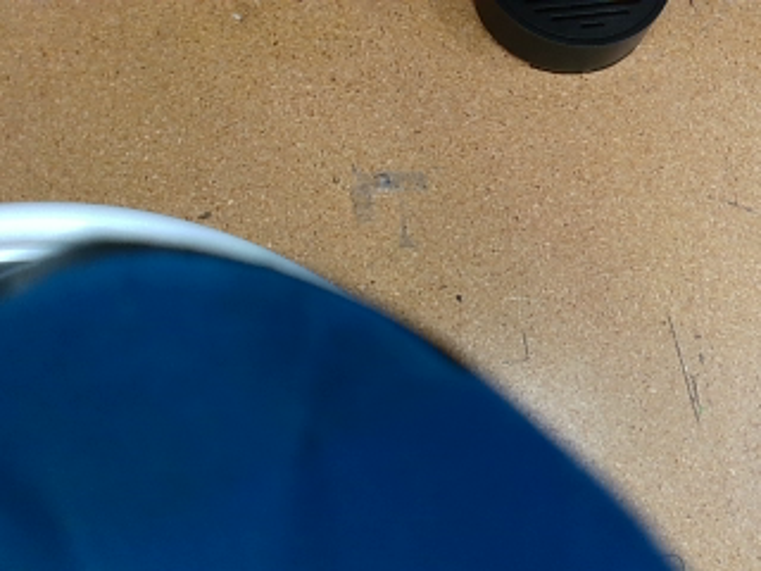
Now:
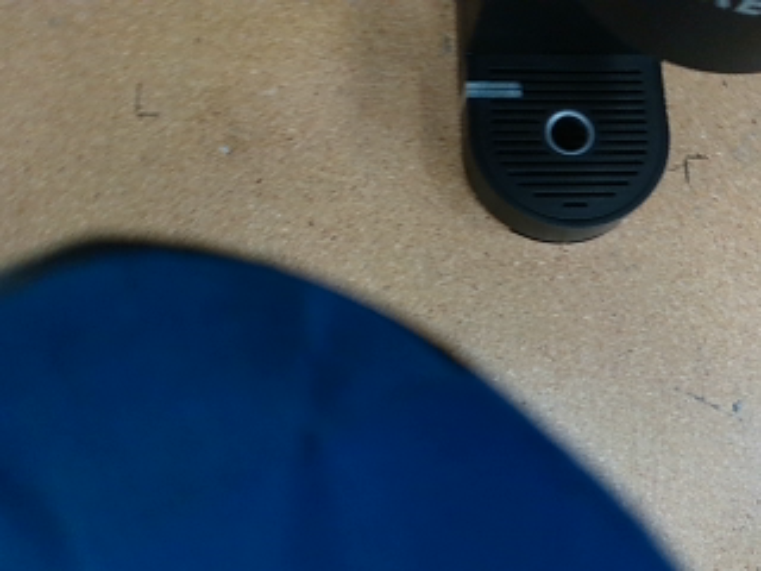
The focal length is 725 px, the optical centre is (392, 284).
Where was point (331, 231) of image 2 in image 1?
[355, 85]
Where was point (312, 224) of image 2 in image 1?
[335, 80]
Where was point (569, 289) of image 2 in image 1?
[594, 115]
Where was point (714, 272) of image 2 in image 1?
[729, 87]
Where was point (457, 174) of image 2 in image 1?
[470, 18]
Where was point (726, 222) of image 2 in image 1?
[733, 39]
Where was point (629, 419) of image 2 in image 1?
[668, 230]
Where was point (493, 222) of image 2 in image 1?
[512, 60]
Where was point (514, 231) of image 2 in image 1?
[534, 67]
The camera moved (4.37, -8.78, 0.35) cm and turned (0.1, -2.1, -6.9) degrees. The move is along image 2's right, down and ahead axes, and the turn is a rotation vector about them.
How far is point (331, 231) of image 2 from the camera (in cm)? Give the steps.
Same point in image 1: (355, 85)
Lens distortion: small
With the camera's turn undone = (355, 85) rotated by (-0.1, 2.1, 6.9) degrees = (406, 85)
Shift in y = 85 - 231 = -146 px
Pixels from centre = 85 - 284 = -199 px
Depth = (focal length * move down - pixels from centre * move ahead) / shift = (725 * (-8.78) - (-199) * 0.35) / (-146) = (-6365.5 - (-69.65)) / (-146) = -6295.85 / (-146) = 43.1 cm
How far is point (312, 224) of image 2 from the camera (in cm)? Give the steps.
Same point in image 1: (335, 80)
Lens distortion: small
With the camera's turn undone = (335, 80) rotated by (-0.1, 2.1, 6.9) degrees = (386, 78)
Shift in y = 78 - 224 = -146 px
Pixels from centre = 78 - 284 = -206 px
Depth = (focal length * move down - pixels from centre * move ahead) / shift = (725 * (-8.78) - (-206) * 0.35) / (-146) = (-6365.5 - (-72.1)) / (-146) = -6293.4 / (-146) = 43.1 cm
